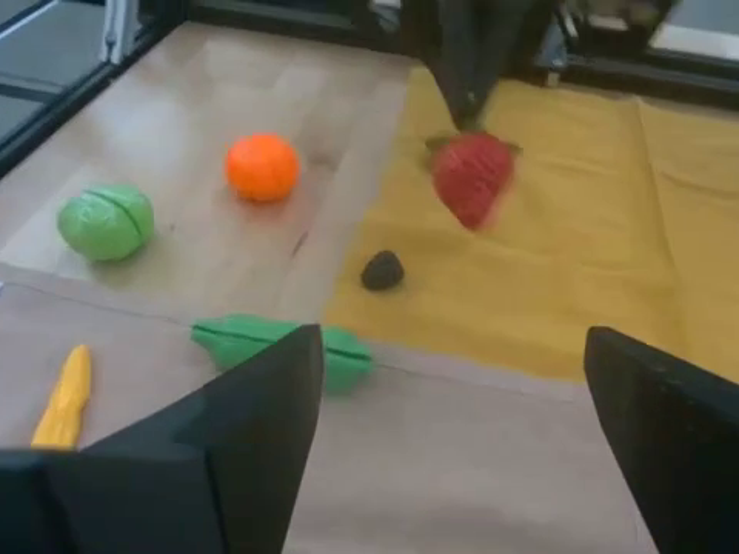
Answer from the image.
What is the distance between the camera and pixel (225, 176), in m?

0.362 m.

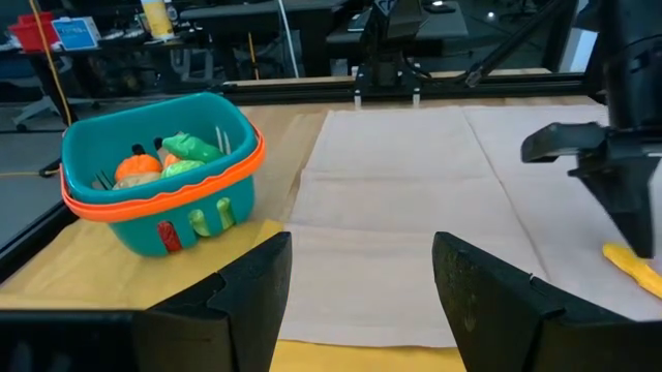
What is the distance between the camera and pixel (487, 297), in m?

0.073 m.

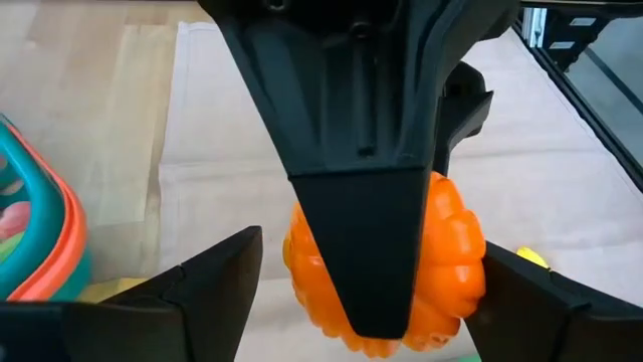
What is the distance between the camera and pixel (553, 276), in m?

0.070 m.

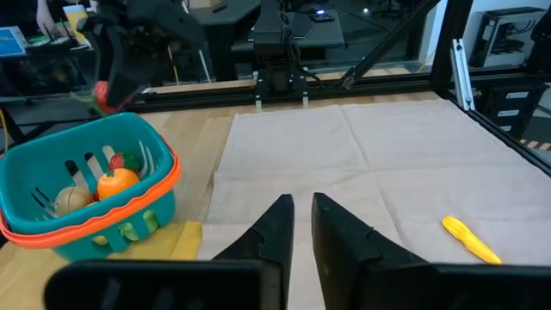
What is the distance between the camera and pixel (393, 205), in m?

0.353 m.

